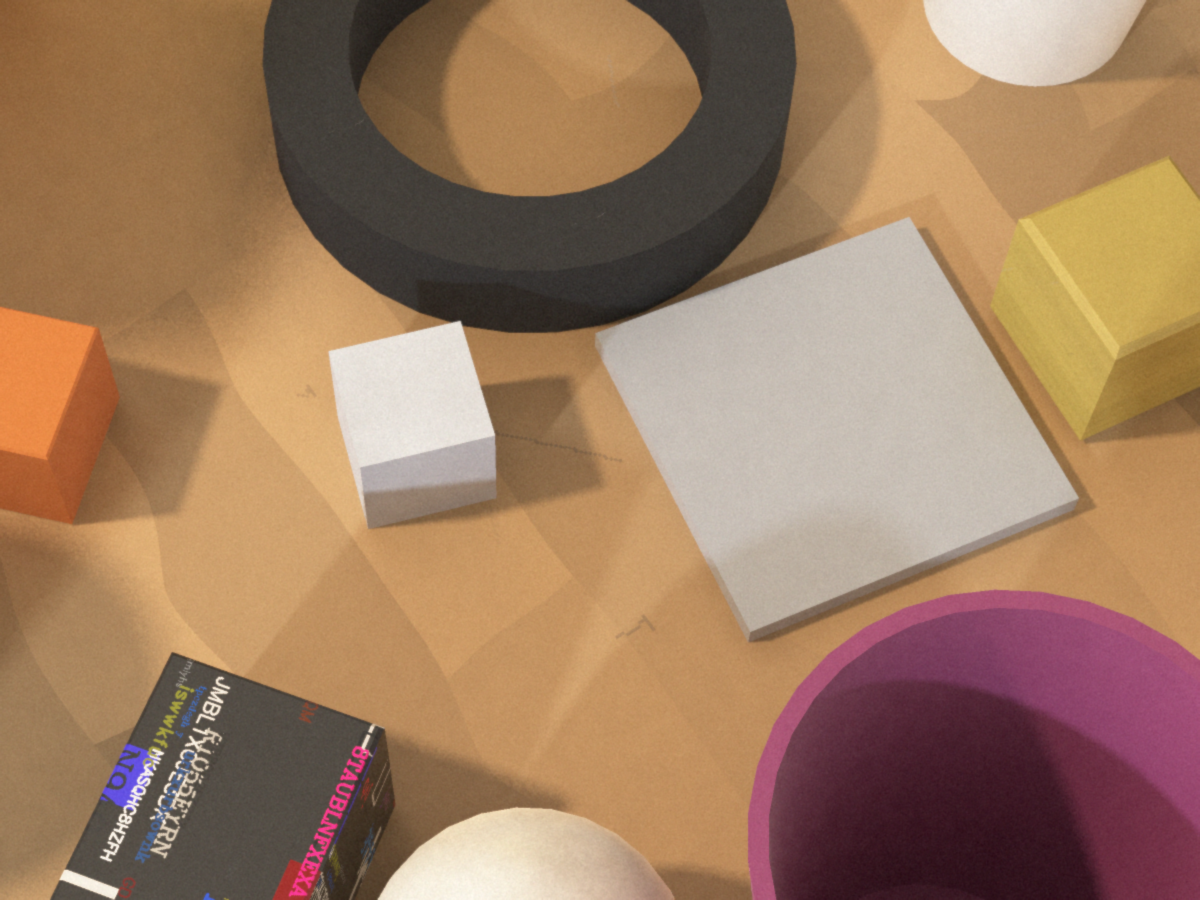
[request] Find the depth of the block at (1109, 296).
[reply] I'd estimate 18.0 inches.
[request] Compute the norm of the vector from the surface at (106, 213) to the surface at (1057, 851).
[reply] Straight line: 9.4 inches.
[request] Straight-line distance, the block at (1109, 296) to the cube at (414, 424)?
[reply] roughly 5.3 inches
